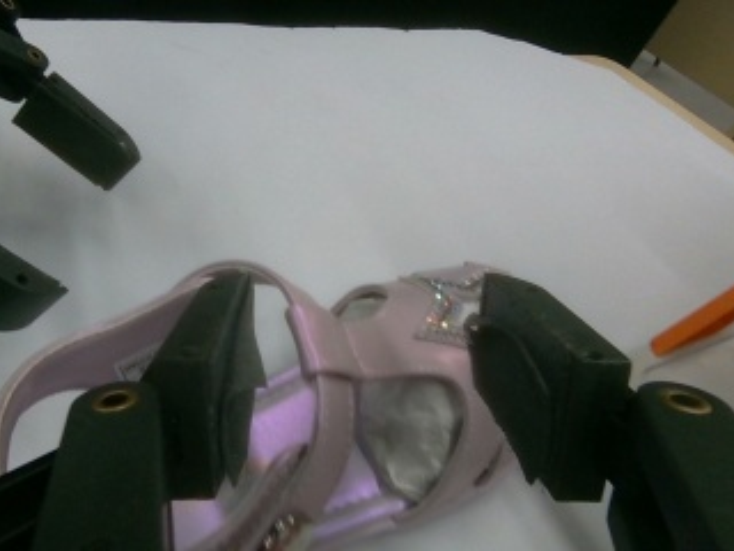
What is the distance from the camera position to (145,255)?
7.74 inches

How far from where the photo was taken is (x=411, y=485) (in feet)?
0.385

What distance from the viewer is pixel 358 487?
0.126 m

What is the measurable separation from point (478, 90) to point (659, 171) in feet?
0.437

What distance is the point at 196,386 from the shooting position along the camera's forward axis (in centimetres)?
6.5

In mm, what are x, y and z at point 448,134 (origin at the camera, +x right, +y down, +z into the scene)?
(50, -89, 319)

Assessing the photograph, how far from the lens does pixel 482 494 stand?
16.7cm

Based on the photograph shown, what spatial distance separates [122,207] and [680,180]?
34.5cm

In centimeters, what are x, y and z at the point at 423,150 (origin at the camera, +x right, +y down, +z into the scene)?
(3.2, -7.4, 30.0)

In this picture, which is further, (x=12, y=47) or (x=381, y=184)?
(x=381, y=184)

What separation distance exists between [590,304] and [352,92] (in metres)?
0.194

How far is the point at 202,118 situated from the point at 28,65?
4.60 inches

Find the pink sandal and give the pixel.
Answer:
(294, 389)

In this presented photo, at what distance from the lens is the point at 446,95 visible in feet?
1.164

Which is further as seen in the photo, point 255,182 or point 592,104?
point 592,104

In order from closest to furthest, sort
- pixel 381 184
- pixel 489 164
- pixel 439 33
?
pixel 381 184, pixel 489 164, pixel 439 33

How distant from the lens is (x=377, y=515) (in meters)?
0.122

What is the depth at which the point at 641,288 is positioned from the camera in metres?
0.261
